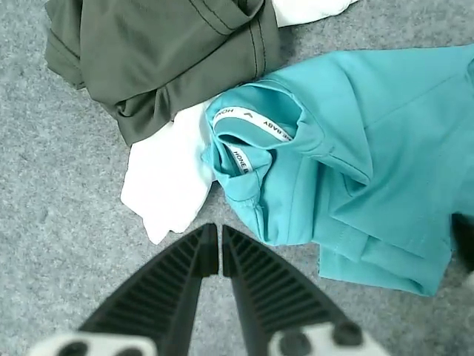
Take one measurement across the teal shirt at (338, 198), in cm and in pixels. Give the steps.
Actual size ≈ 16.0 cm
Endpoints: (338, 52), (338, 279)
Size in pixels = 279 - 52 = 227 px
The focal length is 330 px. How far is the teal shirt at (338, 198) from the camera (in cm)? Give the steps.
Distance from the camera = focal length × actual size / size in pixels = 330 × 16.0 / 227 = 23.3 cm
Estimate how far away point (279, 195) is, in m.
0.233
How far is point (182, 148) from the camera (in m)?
0.238
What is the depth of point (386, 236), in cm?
22.6
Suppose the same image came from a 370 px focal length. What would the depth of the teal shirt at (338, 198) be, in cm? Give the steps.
Distance from the camera = focal length × actual size / size in pixels = 370 × 16.0 / 227 = 26.1 cm
